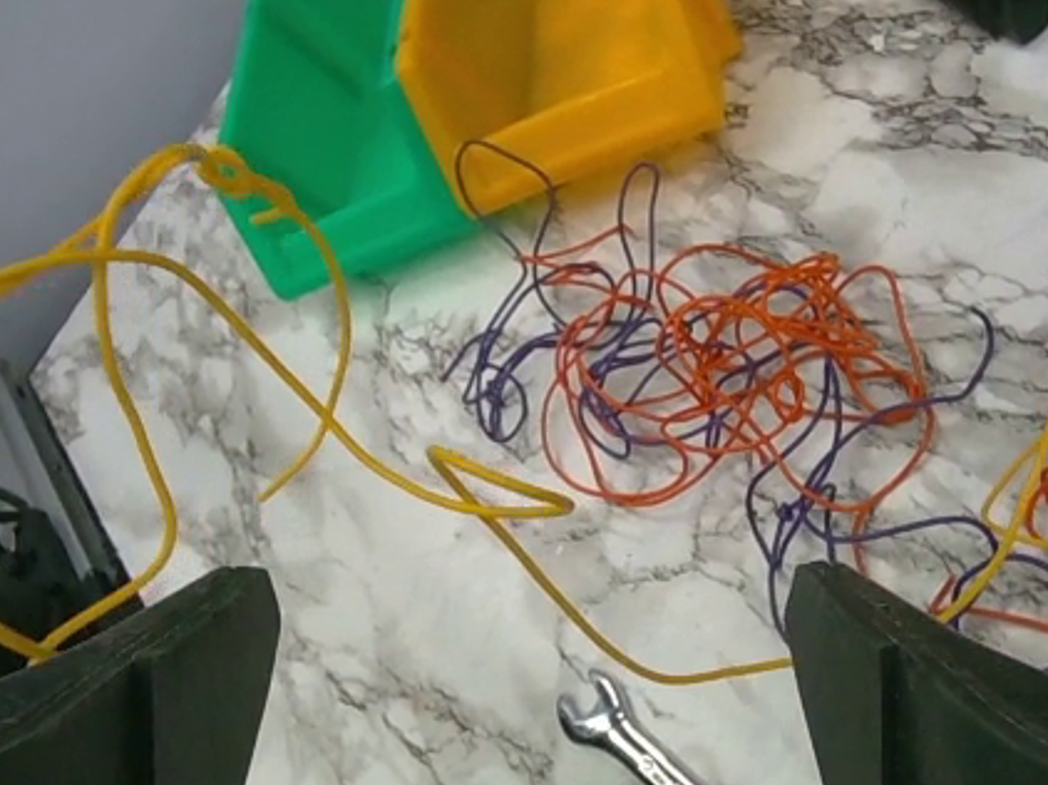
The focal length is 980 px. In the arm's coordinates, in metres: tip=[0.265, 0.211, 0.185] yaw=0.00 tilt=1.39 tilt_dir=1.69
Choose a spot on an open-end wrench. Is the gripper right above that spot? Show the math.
Open-end wrench: pixel (604, 726)
Spot straight below the gripper: (879, 754)
Gap right in the image ~ -0.090 m
Gap up in the image ~ 0.019 m
Image right, in the arm's axes = (cos(yaw), sin(yaw)) = (cos(0.00), sin(0.00)) = (1.000, 0.000)
Image up, in the arm's axes = (-sin(yaw), cos(yaw)) = (0.000, 1.000)
Move = gap right * image right + gap up * image up = -0.090 * (1.000, 0.000) + 0.019 * (0.000, 1.000) = (-0.090, 0.019) m
Goal = tip + move = (0.265, 0.211) + (-0.090, 0.019) = (0.175, 0.230) m
Distance to move = sqrt((-0.090)**2 + 0.019**2) = 0.092 m
Lined up (within 0.02 m)? 0.092 >= 0.02, so no
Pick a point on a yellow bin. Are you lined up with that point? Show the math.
Yellow bin: pixel (567, 40)
Spot straight below the gripper: (879, 754)
Gap right in the image ~ -0.092 m
Gap up in the image ~ 0.341 m
Image right, in the arm's axes = (cos(yaw), sin(yaw)) = (cos(0.00), sin(0.00)) = (1.000, 0.000)
Image up, in the arm's axes = (-sin(yaw), cos(yaw)) = (0.000, 1.000)
Move = gap right * image right + gap up * image up = -0.092 * (1.000, 0.000) + 0.341 * (0.000, 1.000) = (-0.092, 0.341) m
Goal = tip + move = (0.265, 0.211) + (-0.092, 0.341) = (0.173, 0.552) m
Distance to move = sqrt((-0.092)**2 + 0.341**2) = 0.353 m
Lined up (within 0.02 m)? 0.353 >= 0.02, so no
